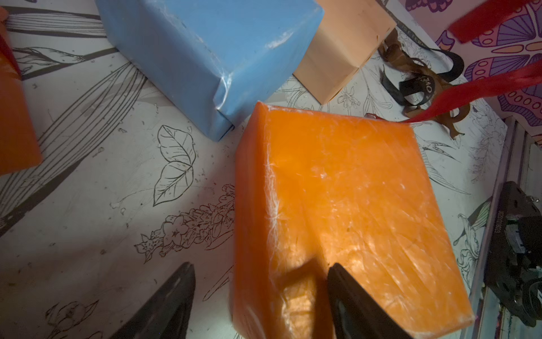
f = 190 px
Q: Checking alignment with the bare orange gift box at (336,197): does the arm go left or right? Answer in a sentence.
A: To grasp the bare orange gift box at (336,197), the jaws have to slide right.
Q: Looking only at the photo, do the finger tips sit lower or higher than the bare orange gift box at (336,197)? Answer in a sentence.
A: The finger tips are lower in the photo.
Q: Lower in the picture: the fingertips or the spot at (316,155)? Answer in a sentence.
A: The fingertips are lower in the picture.
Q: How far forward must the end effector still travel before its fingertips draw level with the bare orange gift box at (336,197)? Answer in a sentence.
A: Moving straight along its axis, the tool tip reaches the level of the bare orange gift box at (336,197) after 0.030 m.
